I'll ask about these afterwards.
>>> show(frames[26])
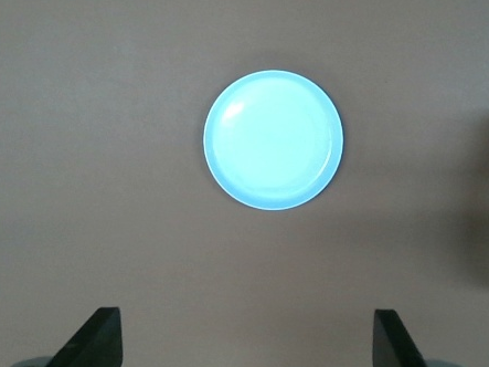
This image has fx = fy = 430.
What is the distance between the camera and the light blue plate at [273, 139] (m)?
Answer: 0.583 m
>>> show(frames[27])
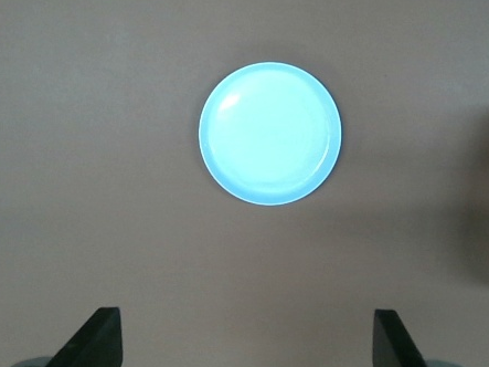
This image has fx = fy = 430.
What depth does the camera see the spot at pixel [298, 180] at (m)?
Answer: 0.576 m
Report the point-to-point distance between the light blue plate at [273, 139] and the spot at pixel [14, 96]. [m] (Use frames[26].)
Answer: 0.364 m
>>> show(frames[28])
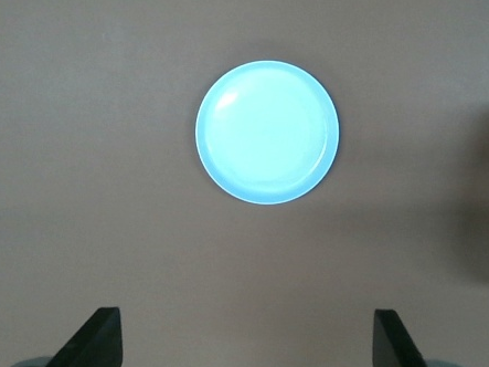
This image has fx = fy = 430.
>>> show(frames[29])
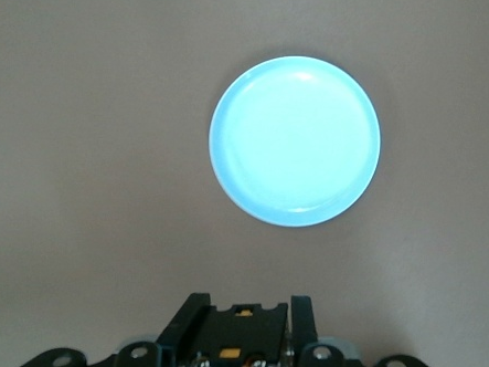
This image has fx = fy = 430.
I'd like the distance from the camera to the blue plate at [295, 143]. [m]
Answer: 0.478 m
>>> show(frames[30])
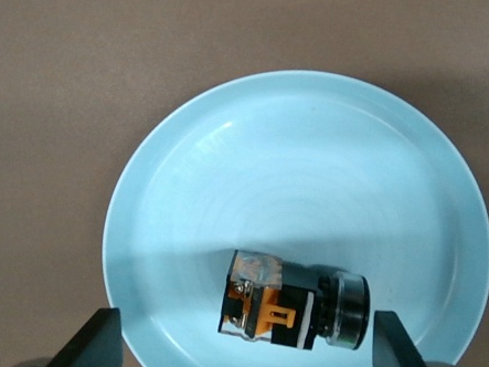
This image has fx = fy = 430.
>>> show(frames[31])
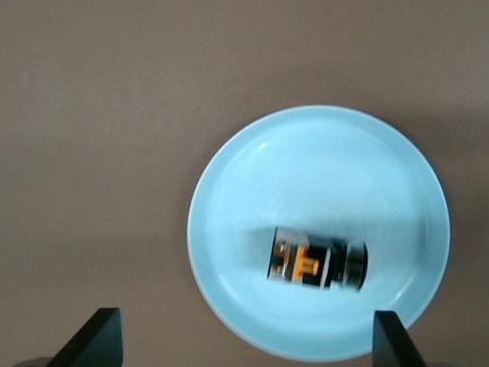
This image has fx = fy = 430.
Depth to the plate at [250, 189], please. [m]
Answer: 0.320 m
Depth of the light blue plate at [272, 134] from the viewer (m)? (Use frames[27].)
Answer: 0.570 m
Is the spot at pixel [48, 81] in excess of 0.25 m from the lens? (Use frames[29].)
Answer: yes
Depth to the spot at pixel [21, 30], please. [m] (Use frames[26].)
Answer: 0.595 m
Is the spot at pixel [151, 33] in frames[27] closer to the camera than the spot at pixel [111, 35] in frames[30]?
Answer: no
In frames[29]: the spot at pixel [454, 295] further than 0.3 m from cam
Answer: yes
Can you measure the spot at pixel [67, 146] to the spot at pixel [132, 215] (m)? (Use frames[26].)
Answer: 0.131 m
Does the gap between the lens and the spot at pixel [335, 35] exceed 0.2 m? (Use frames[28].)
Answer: yes
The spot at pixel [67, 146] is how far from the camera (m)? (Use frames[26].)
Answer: 0.612 m
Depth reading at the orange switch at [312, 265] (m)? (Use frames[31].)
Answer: 0.289 m
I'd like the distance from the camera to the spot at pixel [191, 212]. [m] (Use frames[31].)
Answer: 0.314 m
